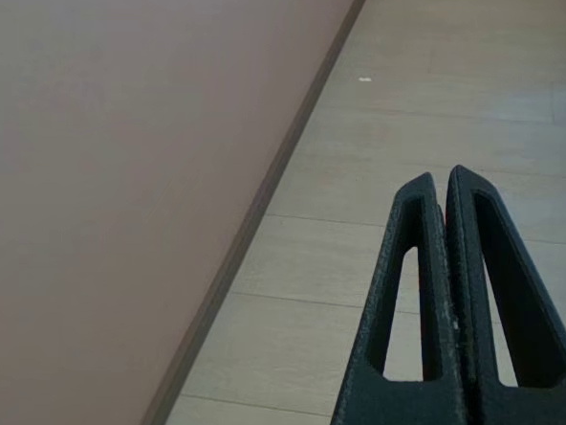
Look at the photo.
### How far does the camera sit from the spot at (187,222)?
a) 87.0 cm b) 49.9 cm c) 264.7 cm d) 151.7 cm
a)

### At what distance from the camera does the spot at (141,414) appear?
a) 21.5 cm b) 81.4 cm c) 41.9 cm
b)

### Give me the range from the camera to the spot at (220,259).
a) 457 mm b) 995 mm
b)

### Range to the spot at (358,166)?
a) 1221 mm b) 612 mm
a)

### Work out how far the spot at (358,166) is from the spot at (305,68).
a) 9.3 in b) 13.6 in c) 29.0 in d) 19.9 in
a)

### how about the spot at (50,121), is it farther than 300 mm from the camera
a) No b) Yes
b)

